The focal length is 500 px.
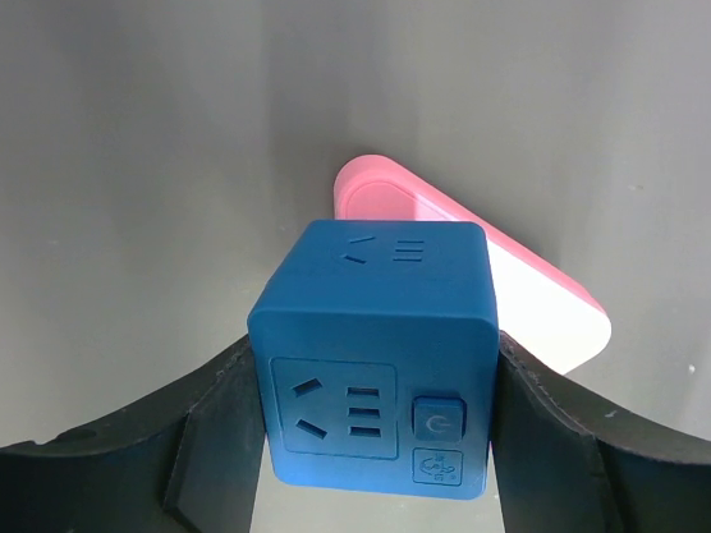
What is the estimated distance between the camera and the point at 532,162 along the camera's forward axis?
221 mm

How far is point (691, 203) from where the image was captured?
0.843ft

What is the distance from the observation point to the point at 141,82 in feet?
0.556

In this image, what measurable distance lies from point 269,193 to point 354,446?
0.357 feet

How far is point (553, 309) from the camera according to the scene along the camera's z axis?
202 millimetres

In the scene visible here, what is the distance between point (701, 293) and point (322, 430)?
0.274 meters

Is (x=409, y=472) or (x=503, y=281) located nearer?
(x=409, y=472)

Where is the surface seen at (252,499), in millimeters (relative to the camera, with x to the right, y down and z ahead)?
(-25, 57, 122)

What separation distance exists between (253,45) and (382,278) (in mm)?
102

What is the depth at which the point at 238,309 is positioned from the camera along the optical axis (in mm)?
215

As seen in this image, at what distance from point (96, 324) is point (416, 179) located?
0.455 ft

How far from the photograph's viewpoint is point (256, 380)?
4.89 inches

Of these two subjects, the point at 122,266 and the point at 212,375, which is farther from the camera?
the point at 122,266

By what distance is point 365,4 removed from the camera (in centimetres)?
17.7

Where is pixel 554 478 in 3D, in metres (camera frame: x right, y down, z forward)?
(0.034, 0.037, 0.083)

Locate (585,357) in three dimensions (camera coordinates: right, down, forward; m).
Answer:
(0.099, 0.039, 0.211)

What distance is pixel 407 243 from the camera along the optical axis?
0.140m

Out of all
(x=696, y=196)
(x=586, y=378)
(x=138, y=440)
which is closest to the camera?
(x=138, y=440)

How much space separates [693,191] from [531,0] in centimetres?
14.1

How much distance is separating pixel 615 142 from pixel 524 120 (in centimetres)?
5.2

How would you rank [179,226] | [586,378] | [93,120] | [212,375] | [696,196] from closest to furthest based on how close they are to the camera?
[212,375] < [93,120] < [179,226] < [696,196] < [586,378]

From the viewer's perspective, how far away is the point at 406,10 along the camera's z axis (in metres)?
0.181

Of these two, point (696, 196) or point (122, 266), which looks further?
point (696, 196)
